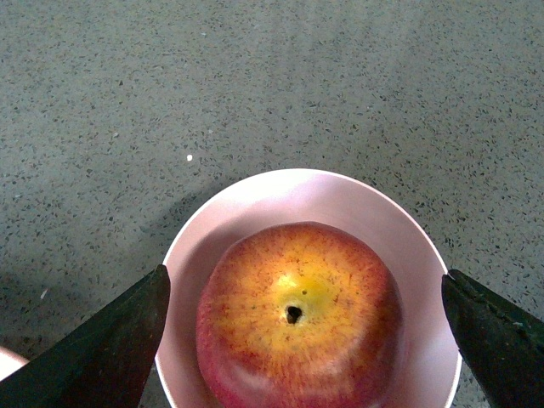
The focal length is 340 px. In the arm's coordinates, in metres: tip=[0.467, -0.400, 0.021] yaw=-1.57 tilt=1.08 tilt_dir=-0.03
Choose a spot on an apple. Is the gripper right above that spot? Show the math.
Apple: pixel (299, 314)
Going straight down, the gripper lands at: (299, 283)
Error right in the picture ≈ 0.000 m
Error up in the picture ≈ -0.008 m
Picture right, in the arm's axes = (cos(yaw), sin(yaw)) = (cos(-1.57), sin(-1.57)) = (0.001, -1.000)
Picture up, in the arm's axes = (-sin(yaw), cos(yaw)) = (1.000, 0.001)
Move = error right × picture right + error up × picture up = 0.000 × (0.001, -1.000) + (-0.008) × (1.000, 0.001) = (-0.008, 0.000) m
Goal = tip + move = (0.467, -0.400) + (-0.008, 0.000) = (0.459, -0.400) m
Length of the move = √((-0.008)² + 0.000²) = 0.008 m
Lined up (within 0.02 m)? 0.008 < 0.02, so yes
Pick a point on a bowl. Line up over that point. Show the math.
Bowl: pixel (276, 197)
Going straight down, the gripper lands at: (299, 283)
Error right in the picture ≈ -0.004 m
Error up in the picture ≈ 0.054 m
Picture right, in the arm's axes = (cos(yaw), sin(yaw)) = (cos(-1.57), sin(-1.57)) = (0.001, -1.000)
Picture up, in the arm's axes = (-sin(yaw), cos(yaw)) = (1.000, 0.001)
Move = error right × picture right + error up × picture up = -0.004 × (0.001, -1.000) + 0.054 × (1.000, 0.001) = (0.054, 0.004) m
Goal = tip + move = (0.467, -0.400) + (0.054, 0.004) = (0.521, -0.396) m
Length of the move = √(0.054² + 0.004²) = 0.054 m
Lined up to begin with (within 0.02 m)? 0.054 ≥ 0.02, so no
